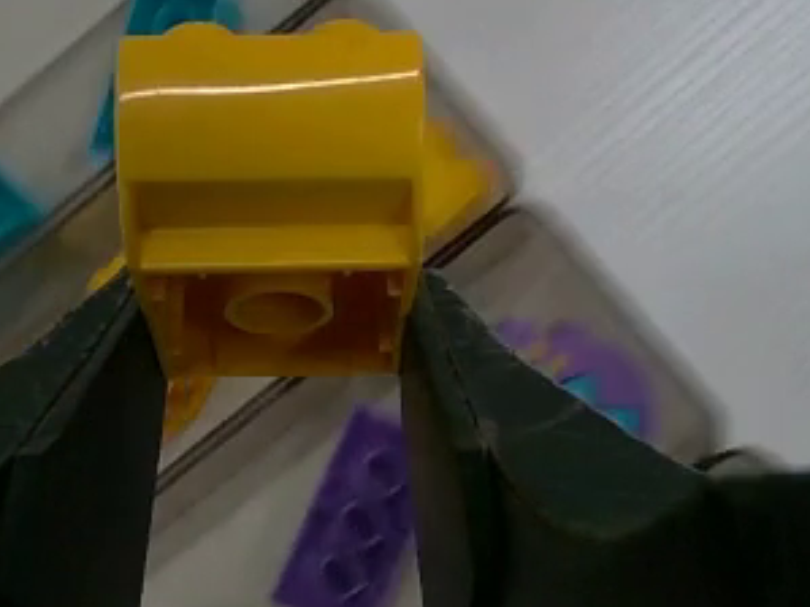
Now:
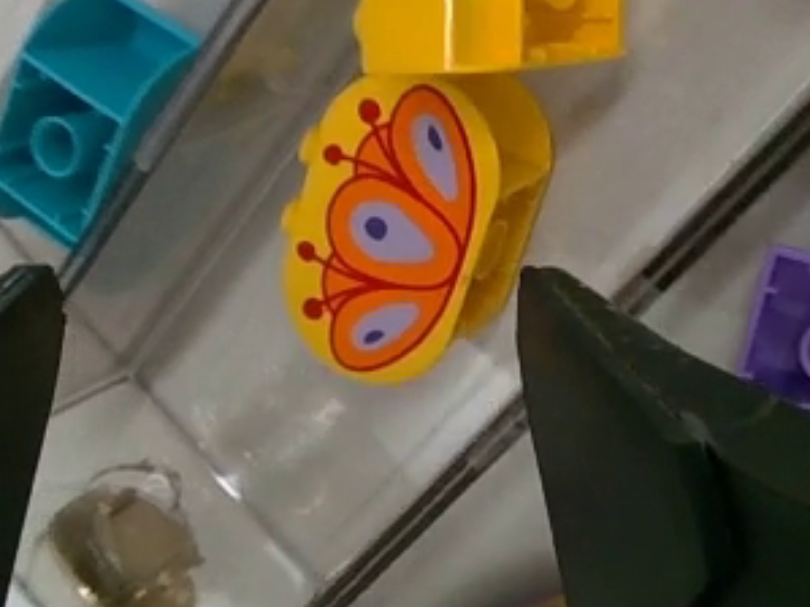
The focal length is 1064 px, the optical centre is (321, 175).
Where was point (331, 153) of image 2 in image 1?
hidden
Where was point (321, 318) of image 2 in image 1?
hidden
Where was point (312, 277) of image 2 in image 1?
hidden
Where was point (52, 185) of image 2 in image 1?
out of view
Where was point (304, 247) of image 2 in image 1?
hidden
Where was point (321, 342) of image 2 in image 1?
hidden
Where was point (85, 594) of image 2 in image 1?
out of view
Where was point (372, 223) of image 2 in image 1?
hidden
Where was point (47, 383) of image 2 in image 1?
on the gripper
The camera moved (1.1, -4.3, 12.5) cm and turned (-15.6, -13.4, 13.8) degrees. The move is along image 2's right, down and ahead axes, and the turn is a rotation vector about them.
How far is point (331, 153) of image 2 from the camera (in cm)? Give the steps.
Same point in image 1: hidden, so can't triangulate
Depth ≈ 20.5 cm
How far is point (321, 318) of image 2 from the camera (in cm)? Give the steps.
Same point in image 1: hidden, so can't triangulate
Depth ≈ 21.2 cm
